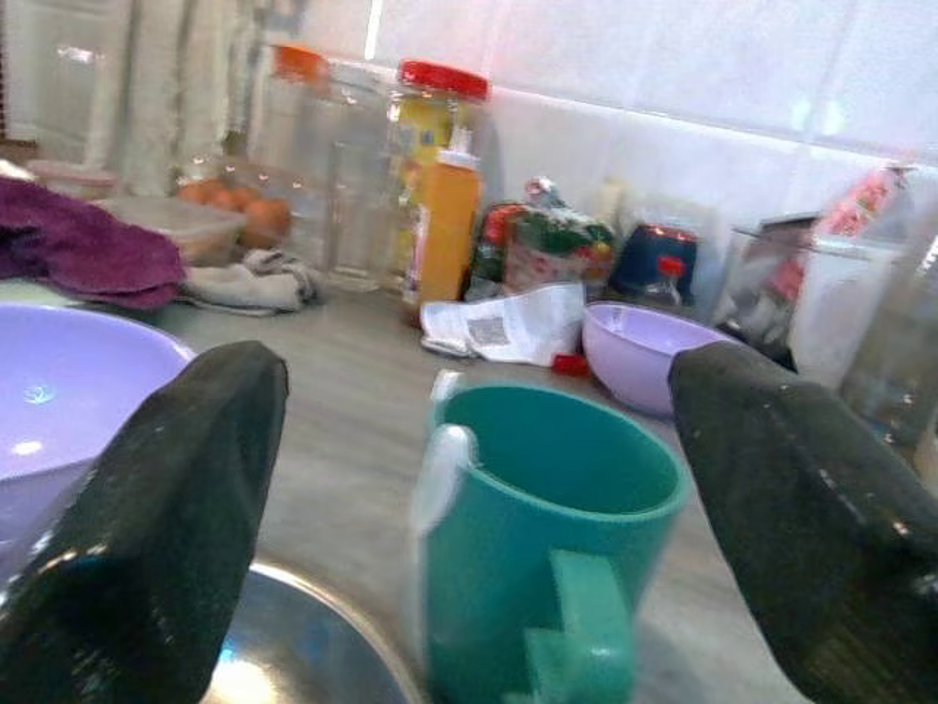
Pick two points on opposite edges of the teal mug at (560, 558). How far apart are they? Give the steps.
Real span: about 7.3 cm
Endpoints: (411, 530), (650, 575)
Span in the image = sqrt((650 - 411)^2 + (575 - 530)^2) = 243 px
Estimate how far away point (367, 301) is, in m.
0.620
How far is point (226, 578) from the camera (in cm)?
7.1
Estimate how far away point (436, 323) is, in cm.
54.9
